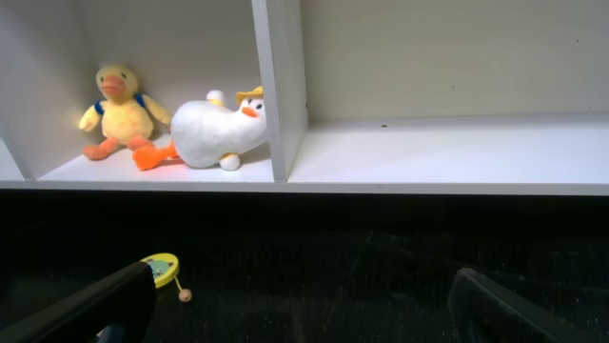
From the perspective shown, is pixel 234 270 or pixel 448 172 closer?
pixel 448 172

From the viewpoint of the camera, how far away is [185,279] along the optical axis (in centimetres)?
33.2

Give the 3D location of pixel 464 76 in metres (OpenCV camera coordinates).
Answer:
(0.219, -0.132, 0.419)

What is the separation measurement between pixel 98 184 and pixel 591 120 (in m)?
0.613

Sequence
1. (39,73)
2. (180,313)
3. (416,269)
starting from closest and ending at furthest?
(180,313)
(416,269)
(39,73)

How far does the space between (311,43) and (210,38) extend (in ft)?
0.448

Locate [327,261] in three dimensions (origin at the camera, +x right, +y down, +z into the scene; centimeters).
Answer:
(2.7, 9.4, 33.8)

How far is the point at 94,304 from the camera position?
0.071m

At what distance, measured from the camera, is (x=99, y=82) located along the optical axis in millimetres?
410

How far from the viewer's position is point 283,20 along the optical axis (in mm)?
307

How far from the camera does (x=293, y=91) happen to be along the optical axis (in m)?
0.356

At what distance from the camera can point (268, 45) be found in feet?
0.866

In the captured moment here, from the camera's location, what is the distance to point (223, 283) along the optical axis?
1.062 feet

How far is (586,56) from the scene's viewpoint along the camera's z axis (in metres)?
0.392

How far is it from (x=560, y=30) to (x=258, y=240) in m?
0.454

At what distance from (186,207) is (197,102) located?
18.2 centimetres

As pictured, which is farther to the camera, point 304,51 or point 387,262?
point 304,51

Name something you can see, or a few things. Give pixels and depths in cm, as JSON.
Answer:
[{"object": "drum", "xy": [163, 270], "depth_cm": 32.8}]
